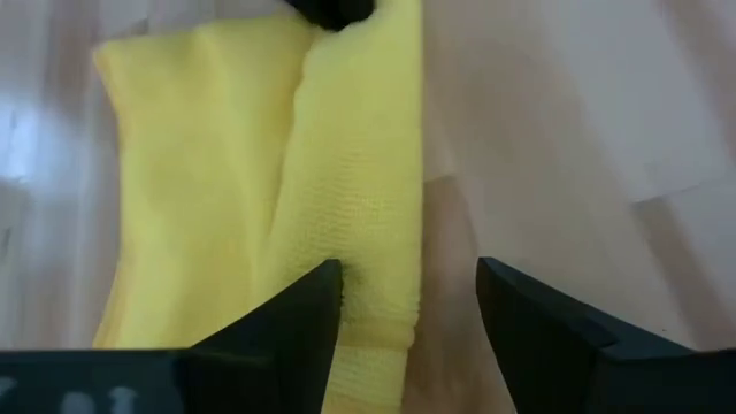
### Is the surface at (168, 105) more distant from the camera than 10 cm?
Yes

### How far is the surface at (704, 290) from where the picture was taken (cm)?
9.8 cm

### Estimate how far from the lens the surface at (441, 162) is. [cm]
13.1 cm

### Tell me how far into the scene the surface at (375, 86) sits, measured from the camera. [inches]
5.2 in

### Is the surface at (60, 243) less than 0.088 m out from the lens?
No

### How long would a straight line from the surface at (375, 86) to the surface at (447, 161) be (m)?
0.037 m

